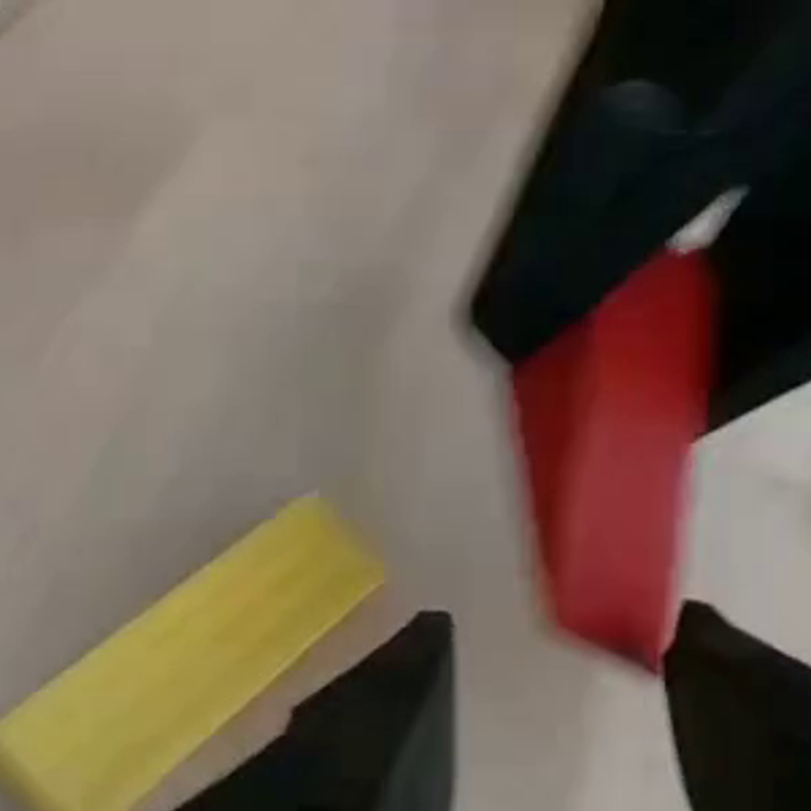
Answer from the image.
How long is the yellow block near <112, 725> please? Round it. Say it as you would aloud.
three inches

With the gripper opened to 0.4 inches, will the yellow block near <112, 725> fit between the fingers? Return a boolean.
false

